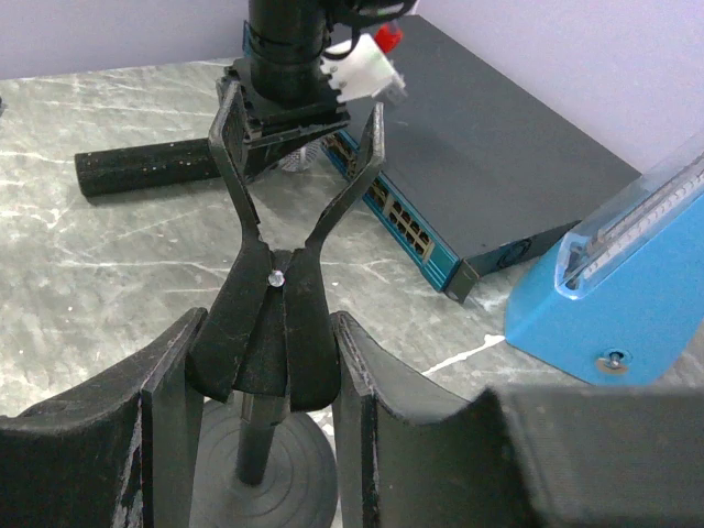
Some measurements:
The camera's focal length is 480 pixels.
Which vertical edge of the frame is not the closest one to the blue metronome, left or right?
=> left
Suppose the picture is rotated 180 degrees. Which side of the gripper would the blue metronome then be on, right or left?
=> left
